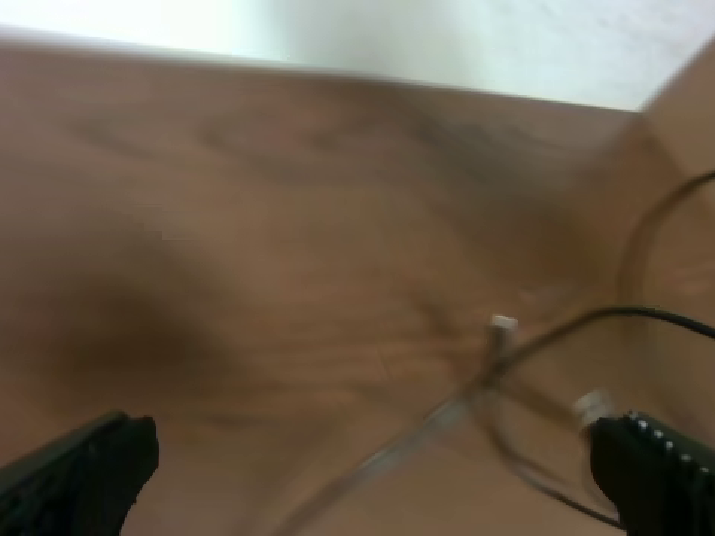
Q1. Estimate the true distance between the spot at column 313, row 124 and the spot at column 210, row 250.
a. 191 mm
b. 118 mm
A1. a

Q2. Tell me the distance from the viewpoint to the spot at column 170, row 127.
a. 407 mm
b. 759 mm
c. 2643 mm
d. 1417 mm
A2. a

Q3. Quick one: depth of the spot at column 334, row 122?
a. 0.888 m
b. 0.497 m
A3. b

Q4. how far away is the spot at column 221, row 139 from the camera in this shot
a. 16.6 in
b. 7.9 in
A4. a

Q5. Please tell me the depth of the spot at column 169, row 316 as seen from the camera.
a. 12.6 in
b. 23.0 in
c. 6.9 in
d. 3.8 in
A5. a

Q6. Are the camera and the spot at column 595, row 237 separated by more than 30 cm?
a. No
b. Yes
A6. b

